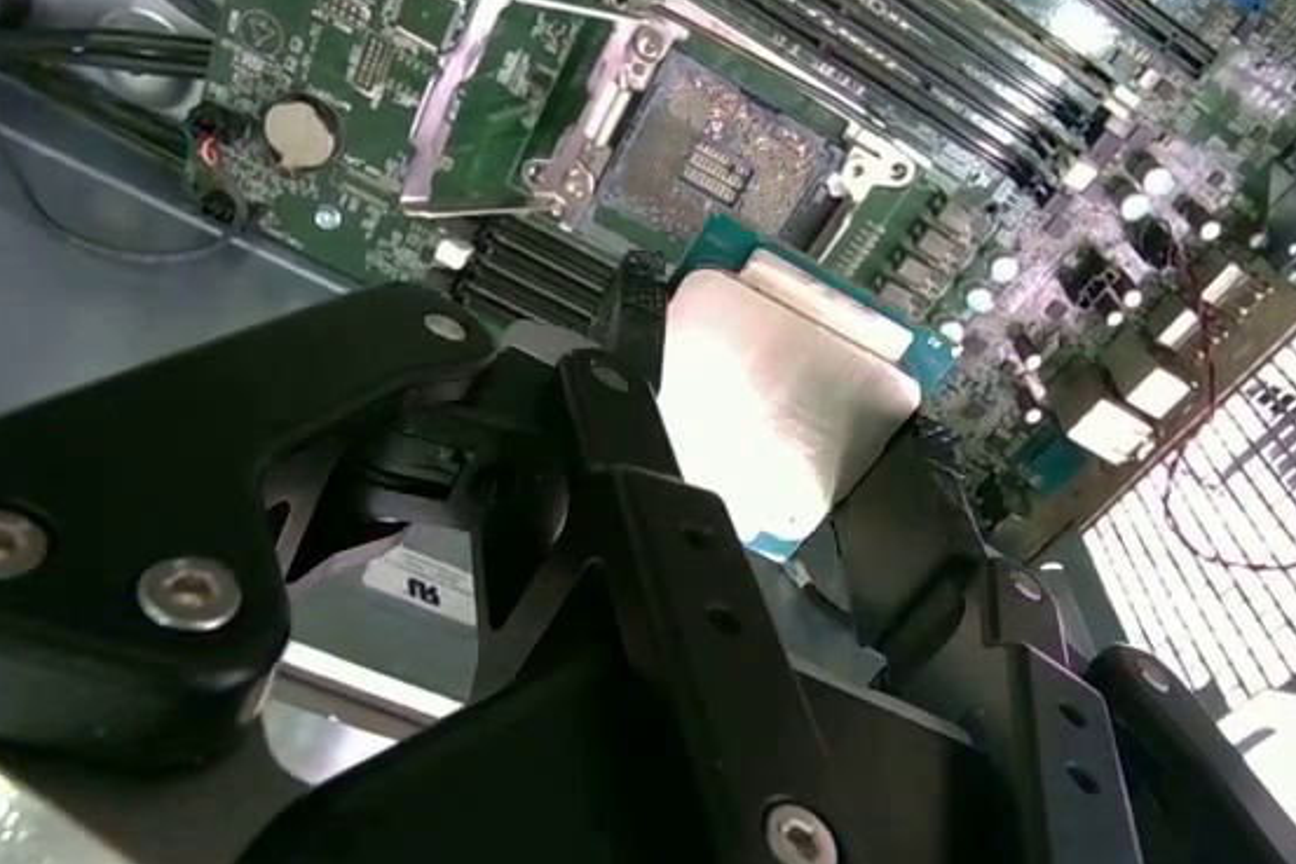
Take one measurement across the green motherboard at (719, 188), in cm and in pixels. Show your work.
Real size ≈ 31.4 cm
Edges: (240, 188), (1264, 188)
Size in pixels = 1264 - 240 = 1024 px
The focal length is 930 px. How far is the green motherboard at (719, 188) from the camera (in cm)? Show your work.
Distance = focal length · real size / size in pixels = 930 · 31.4 / 1024 = 28.5 cm
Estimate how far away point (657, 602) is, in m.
0.08
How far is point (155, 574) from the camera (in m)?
0.06
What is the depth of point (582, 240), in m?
0.29
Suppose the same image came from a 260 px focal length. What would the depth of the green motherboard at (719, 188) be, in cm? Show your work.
Distance = focal length · real size / size in pixels = 260 · 31.4 / 1024 = 8.0 cm
